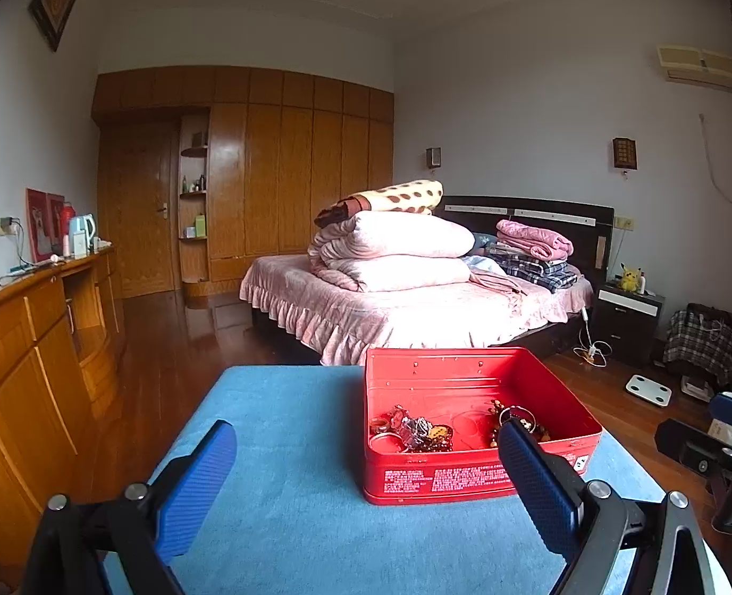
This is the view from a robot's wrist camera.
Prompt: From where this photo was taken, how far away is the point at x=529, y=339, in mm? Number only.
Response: 1503

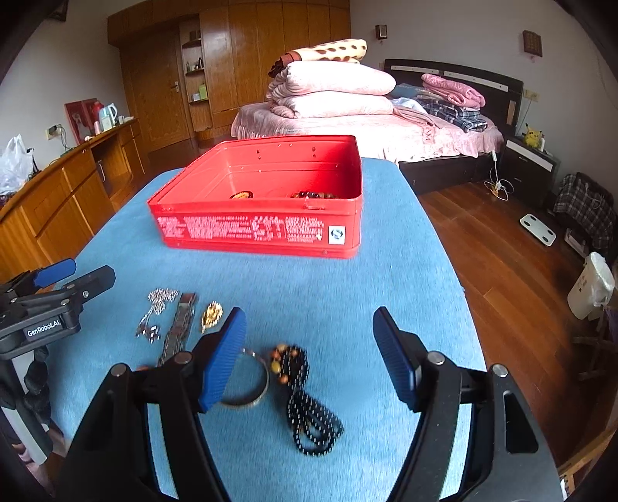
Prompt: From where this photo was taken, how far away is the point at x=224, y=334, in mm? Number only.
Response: 86

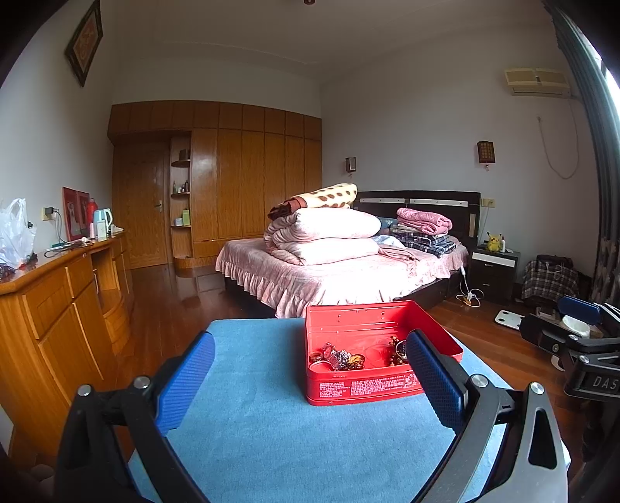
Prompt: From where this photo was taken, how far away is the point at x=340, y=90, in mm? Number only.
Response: 3324

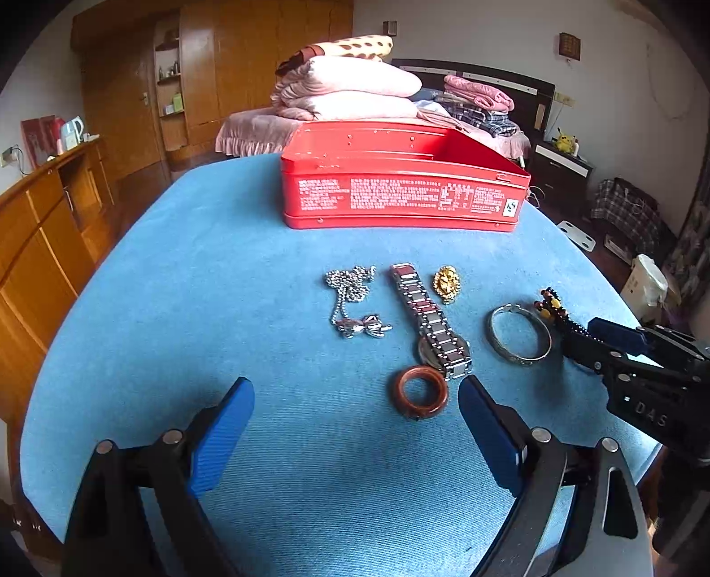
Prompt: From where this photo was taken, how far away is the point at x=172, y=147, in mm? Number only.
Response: 2464

